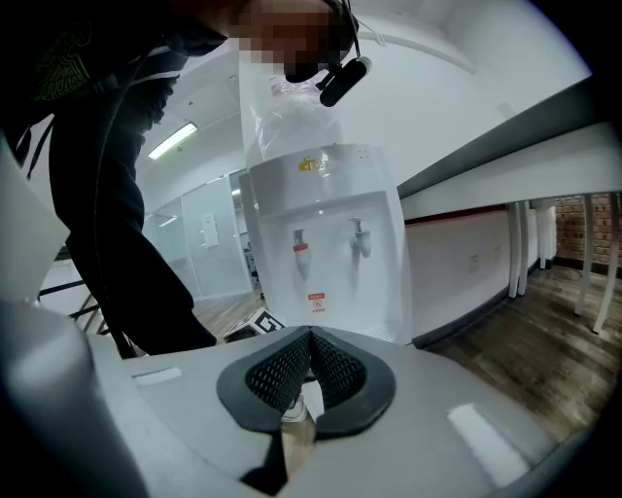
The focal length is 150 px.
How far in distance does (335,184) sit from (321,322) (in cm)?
27.8

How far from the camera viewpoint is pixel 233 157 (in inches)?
90.84

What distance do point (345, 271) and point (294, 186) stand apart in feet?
0.599

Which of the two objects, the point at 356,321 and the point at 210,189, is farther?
the point at 210,189

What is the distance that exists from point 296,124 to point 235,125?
319.8 centimetres

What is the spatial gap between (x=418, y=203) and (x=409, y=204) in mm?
30

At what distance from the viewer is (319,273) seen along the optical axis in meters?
0.285

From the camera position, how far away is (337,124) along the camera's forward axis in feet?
0.942

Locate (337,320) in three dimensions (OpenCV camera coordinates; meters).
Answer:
(0.058, 0.153, 0.303)

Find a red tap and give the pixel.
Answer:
(298, 240)

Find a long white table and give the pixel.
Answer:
(544, 145)

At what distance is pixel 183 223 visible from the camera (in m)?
2.494

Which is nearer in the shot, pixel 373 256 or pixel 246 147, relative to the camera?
pixel 373 256

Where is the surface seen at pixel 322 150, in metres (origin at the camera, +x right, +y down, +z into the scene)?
(0.018, -0.167, 0.217)

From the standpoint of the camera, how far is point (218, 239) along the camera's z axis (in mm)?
2522

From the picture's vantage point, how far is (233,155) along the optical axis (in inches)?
90.56

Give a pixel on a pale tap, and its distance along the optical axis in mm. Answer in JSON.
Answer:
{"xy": [361, 236], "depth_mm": 229}

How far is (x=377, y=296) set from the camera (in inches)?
11.22

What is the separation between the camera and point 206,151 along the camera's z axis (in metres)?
2.254

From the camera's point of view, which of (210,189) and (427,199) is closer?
(427,199)

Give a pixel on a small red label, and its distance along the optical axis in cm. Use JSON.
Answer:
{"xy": [317, 304], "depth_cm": 29.9}
